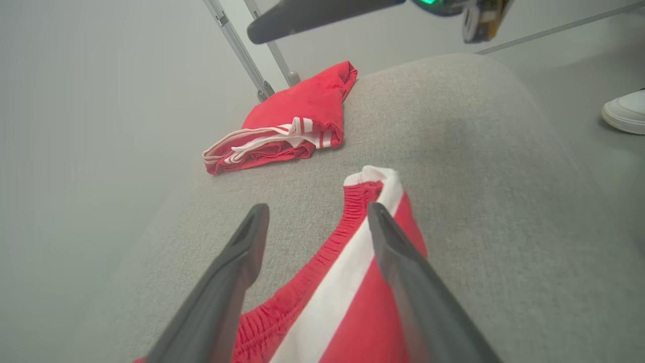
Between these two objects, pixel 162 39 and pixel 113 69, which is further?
pixel 162 39

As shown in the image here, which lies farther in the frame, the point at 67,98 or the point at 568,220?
the point at 67,98

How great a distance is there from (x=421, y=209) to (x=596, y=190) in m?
0.111

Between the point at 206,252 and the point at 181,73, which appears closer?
the point at 206,252

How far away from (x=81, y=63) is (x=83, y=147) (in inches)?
7.07

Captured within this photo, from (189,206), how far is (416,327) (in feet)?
1.202

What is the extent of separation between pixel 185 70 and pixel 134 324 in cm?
69.7

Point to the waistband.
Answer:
[348,227]

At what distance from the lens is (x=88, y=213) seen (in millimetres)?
492

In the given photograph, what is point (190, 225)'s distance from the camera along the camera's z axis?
1.052ft

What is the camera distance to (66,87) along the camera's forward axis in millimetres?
474

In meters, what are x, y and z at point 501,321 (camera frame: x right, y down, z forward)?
(0.100, 0.080, 0.134)

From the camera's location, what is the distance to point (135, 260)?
0.327m

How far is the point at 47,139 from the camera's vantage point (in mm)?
445

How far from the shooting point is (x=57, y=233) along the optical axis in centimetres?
44.4

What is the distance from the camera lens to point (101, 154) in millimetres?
521

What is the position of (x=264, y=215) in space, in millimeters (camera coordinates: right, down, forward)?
(-22, 15, 99)

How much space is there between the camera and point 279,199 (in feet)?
0.922
